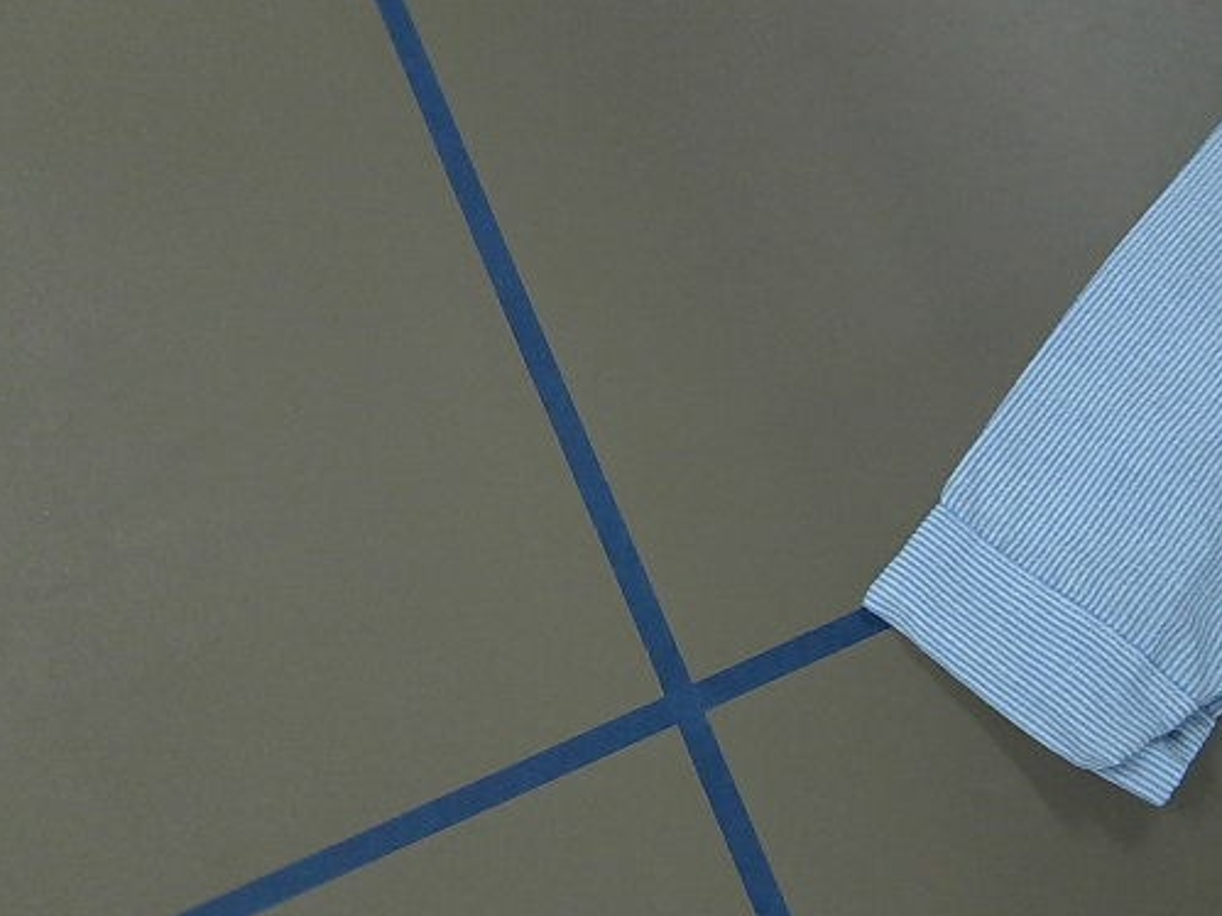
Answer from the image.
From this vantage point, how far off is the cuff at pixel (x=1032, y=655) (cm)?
~37.4 cm.
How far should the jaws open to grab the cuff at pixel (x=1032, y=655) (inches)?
~1.7 in.
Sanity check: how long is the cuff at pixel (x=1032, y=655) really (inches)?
~4.5 in.
